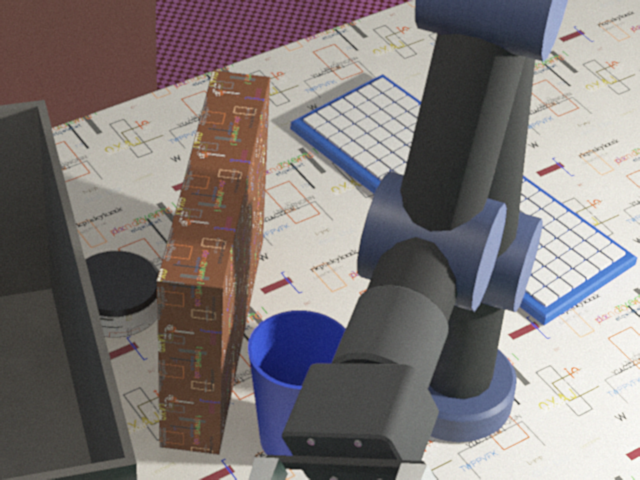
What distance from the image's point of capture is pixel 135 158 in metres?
1.737

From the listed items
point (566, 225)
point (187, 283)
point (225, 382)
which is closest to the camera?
point (187, 283)

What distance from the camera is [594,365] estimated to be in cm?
156.6

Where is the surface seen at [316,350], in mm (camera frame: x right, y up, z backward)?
(-3, -93, -1456)

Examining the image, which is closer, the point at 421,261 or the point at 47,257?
the point at 421,261

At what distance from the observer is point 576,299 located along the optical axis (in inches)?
63.45

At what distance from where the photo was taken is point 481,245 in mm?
1183

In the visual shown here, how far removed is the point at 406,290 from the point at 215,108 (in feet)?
1.265

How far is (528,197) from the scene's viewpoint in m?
1.706

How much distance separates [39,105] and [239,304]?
23.9 cm

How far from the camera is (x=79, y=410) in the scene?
58.59 inches

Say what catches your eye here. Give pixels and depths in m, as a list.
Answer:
- box (212, 263): 1.346 m

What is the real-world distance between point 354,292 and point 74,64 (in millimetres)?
1383

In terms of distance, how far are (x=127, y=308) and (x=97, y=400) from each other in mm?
231

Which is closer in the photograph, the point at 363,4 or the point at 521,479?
the point at 521,479

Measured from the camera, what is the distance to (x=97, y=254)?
5.199ft

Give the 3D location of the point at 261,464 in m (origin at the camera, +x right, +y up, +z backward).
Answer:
(-0.038, -0.146, -1.127)

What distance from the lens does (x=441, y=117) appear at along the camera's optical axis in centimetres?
114.8
